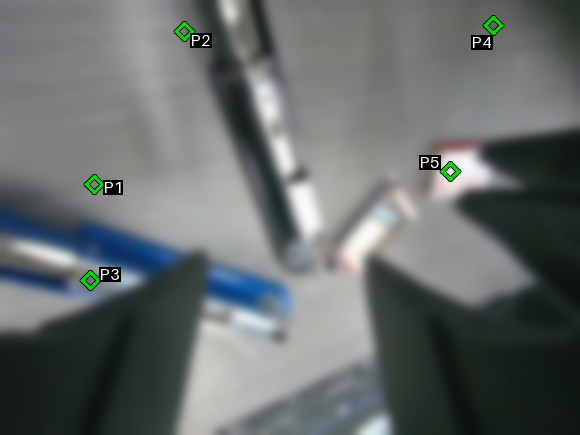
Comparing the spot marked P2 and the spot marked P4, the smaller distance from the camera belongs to the spot marked P2.
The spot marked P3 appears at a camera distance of 17 cm.
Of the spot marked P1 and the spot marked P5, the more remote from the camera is the spot marked P5.
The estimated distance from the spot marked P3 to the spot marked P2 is 13 cm.
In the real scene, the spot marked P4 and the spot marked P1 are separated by 30 cm, point to point.
